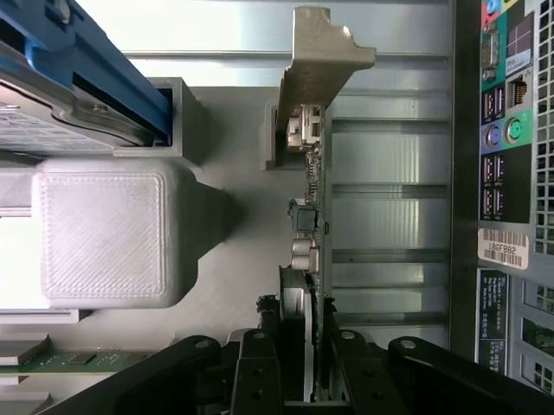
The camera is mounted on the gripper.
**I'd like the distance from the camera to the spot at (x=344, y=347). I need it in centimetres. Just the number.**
10.2

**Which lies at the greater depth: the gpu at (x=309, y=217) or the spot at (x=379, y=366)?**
gpu at (x=309, y=217)

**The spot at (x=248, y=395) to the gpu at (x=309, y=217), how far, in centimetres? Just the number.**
7.6

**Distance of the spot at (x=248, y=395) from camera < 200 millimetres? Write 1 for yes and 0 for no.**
1

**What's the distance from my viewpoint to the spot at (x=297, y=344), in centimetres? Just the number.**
12.4

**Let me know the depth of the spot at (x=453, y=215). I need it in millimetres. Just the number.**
194

